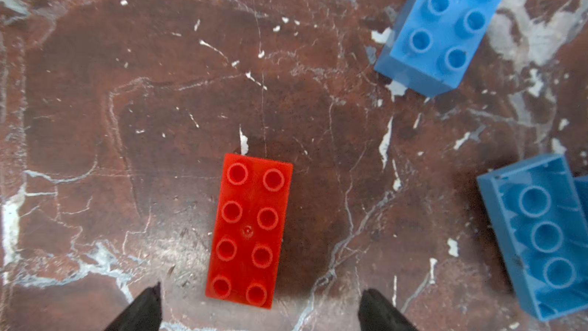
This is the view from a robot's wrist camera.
Prompt: If this image were projected onto a thin translucent screen, which side of the upturned blue brick near (542, 237) would the red brick near (248, 230) seem to be on, right or left, to someone standing beside the projector?
A. left B. right
Response: A

Prompt: If a divider is placed between the upturned blue brick near (542, 237) and the red brick near (248, 230), on which side of it in the image does the upturned blue brick near (542, 237) end up, left or right?
A. left B. right
Response: B

